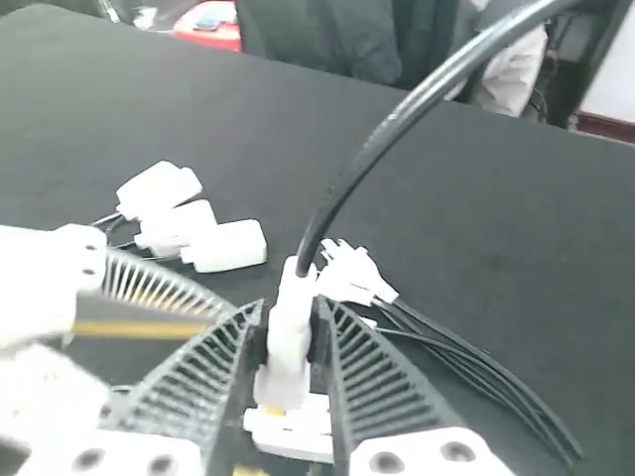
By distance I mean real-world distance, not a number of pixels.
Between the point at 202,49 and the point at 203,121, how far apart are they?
0.14 metres

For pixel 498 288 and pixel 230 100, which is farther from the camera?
pixel 230 100

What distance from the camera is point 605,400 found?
25.3 cm

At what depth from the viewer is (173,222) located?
32.4cm

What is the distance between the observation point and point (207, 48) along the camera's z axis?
51.5 cm

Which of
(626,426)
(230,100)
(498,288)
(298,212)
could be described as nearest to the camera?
(626,426)

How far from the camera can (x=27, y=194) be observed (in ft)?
1.20

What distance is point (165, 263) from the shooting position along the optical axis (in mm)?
320

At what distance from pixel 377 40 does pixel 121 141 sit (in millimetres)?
362

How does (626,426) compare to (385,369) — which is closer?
(385,369)

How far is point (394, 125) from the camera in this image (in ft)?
0.31

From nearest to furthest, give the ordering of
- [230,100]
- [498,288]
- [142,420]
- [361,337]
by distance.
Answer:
[142,420] → [361,337] → [498,288] → [230,100]

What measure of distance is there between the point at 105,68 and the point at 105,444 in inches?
19.92

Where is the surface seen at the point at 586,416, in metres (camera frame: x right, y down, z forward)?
(0.151, 0.101, 0.248)

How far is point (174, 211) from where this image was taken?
330 mm

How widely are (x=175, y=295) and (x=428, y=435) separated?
0.12 metres

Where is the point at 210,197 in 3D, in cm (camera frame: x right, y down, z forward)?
(-8.1, -2.7, 36.0)

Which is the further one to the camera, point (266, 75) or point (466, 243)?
point (266, 75)

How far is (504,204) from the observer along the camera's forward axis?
35.0cm

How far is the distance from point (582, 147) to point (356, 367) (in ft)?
1.26

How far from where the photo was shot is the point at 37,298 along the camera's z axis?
0.472ft

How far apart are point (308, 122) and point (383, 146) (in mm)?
338

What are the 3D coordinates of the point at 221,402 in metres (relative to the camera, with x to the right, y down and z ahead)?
(-0.017, 0.032, 0.086)
